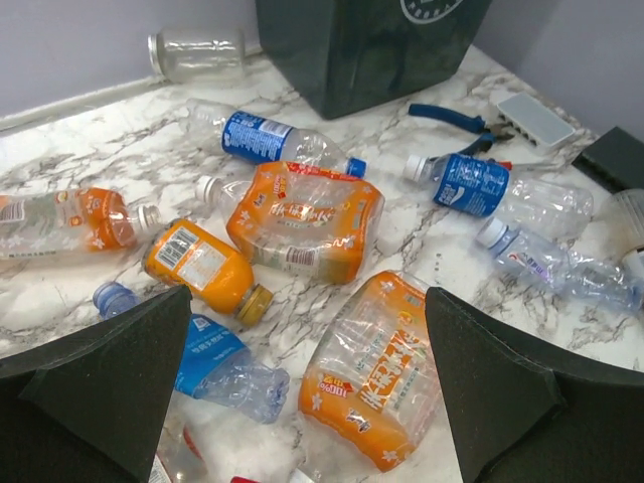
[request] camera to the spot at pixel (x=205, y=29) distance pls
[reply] 21.9in
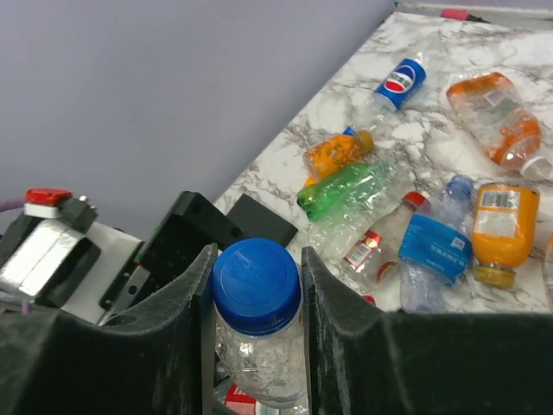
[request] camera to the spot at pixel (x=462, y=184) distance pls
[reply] 17.9in
